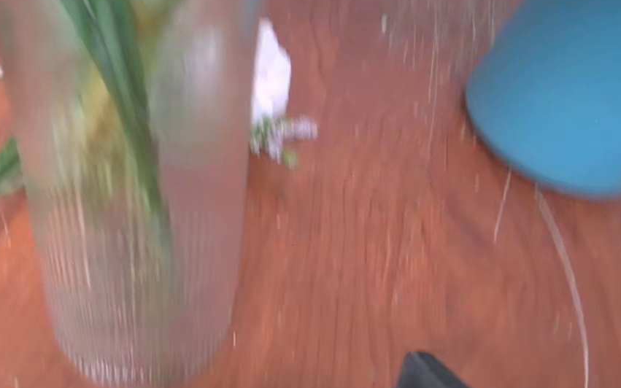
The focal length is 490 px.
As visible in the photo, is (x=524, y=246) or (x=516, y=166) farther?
(x=516, y=166)

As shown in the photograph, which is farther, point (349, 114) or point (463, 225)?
point (349, 114)

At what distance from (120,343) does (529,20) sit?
0.851 feet

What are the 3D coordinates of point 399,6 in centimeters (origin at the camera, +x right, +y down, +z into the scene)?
(6.7, -13.9, 40.7)

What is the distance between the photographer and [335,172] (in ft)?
0.99

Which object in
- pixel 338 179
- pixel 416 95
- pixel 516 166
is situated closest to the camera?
pixel 338 179

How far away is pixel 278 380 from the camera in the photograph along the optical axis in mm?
233

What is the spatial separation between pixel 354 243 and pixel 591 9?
15.0 centimetres

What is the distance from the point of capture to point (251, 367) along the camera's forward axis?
0.761 feet

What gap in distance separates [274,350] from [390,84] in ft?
0.62

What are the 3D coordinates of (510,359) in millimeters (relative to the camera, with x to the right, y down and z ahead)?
(82, 65, 269)

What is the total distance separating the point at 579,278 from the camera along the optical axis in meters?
0.30

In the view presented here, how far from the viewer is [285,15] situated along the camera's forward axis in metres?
0.37

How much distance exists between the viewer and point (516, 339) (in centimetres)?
27.5

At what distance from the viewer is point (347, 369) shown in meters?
0.24

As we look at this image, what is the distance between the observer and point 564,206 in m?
0.33

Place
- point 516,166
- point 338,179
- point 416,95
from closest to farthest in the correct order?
point 338,179 < point 516,166 < point 416,95

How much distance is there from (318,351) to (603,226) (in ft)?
0.58

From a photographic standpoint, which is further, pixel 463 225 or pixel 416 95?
pixel 416 95

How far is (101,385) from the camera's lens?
20.8 centimetres

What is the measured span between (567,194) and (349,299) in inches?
5.84

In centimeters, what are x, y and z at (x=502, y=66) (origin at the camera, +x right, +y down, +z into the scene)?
(10.4, -7.1, 31.7)

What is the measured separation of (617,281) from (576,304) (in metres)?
0.03
